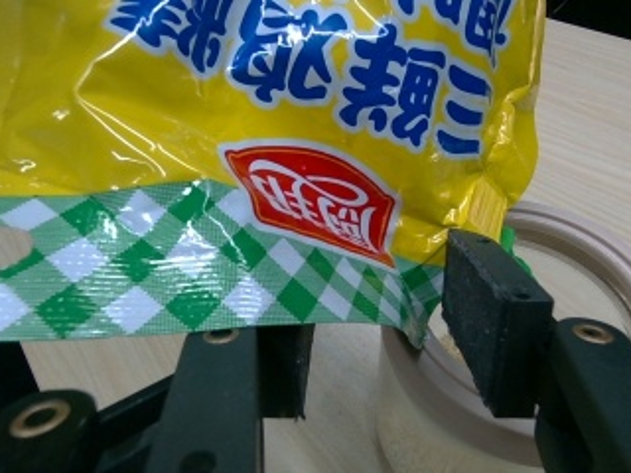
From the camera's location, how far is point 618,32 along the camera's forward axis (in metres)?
1.44

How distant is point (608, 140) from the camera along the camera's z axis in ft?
1.03

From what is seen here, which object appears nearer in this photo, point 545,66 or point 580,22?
point 545,66

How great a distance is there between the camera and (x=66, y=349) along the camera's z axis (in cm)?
22.5

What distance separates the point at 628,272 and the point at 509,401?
2.86 inches

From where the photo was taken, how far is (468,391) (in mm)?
97

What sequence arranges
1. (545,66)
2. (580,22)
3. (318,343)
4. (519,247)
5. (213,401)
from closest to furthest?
(213,401)
(519,247)
(318,343)
(545,66)
(580,22)

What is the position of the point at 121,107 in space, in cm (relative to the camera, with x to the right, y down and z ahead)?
(-4.3, -2.9, 9.8)

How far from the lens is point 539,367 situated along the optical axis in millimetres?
69

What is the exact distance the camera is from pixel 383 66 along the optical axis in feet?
0.33

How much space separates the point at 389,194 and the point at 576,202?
0.750 ft

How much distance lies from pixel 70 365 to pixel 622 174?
1.180ft

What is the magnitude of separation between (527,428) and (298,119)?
0.08m

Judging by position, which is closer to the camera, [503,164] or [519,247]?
[503,164]

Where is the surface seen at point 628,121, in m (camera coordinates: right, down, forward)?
(0.257, -0.095, 0.333)

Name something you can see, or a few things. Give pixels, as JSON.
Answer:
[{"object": "bag", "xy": [184, 267]}]

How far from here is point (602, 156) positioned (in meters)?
0.30

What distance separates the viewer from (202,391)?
0.06m
